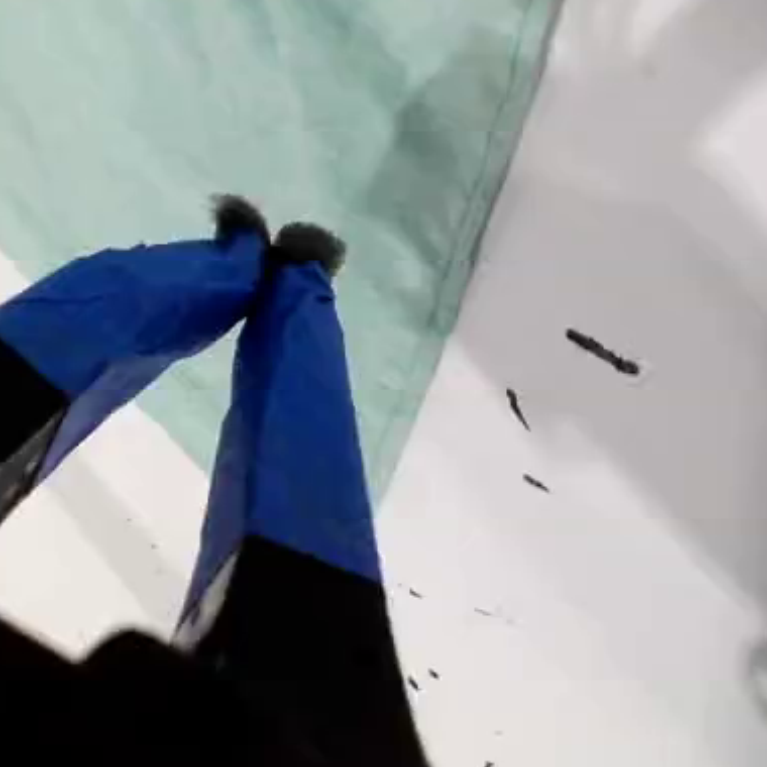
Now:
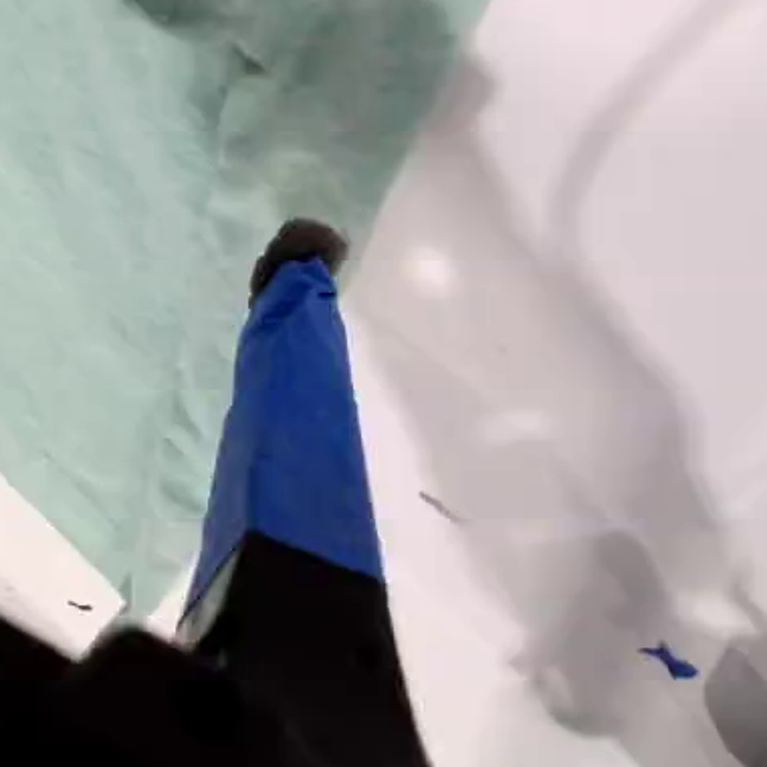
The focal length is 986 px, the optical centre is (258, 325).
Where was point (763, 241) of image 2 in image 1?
out of view
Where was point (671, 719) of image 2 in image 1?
out of view
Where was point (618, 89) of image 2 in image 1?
out of view
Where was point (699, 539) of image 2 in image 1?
out of view
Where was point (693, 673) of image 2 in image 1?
out of view
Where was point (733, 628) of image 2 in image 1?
out of view
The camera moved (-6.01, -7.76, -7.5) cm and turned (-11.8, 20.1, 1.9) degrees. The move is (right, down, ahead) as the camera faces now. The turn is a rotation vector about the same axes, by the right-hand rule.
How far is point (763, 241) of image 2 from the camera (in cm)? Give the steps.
Same point in image 1: out of view, so can't triangulate
Depth by eye ≈ 20.8 cm
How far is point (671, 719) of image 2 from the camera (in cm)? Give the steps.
Same point in image 1: out of view, so can't triangulate
Depth by eye ≈ 27.1 cm
